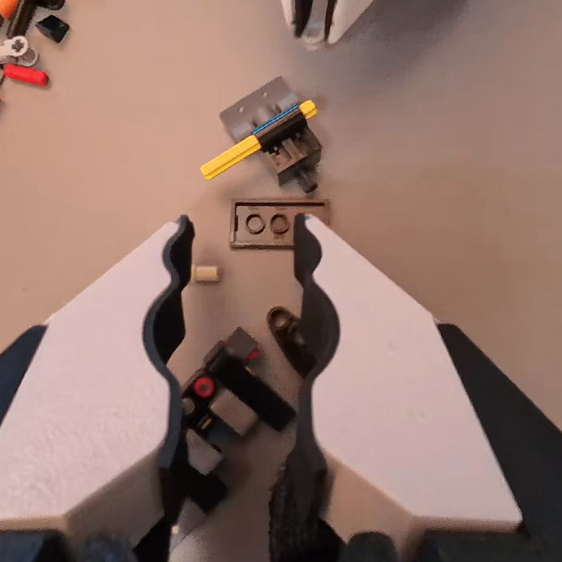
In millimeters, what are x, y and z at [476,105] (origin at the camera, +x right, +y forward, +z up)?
(62, 169, 57)

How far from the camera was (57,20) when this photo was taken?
6.81 inches

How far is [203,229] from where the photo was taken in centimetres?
16.7

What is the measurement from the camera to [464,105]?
0.170 metres

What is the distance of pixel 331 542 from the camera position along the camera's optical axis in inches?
6.01

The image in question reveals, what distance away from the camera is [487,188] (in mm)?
166

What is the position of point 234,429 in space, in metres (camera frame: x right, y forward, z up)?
(-0.015, 0.149, -0.044)

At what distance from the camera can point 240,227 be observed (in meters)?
0.166

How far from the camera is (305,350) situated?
155 mm

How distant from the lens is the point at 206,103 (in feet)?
0.566

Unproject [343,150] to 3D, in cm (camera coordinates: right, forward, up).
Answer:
(1.9, 16.9, 4.3)

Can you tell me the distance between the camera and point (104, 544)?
0.058 metres
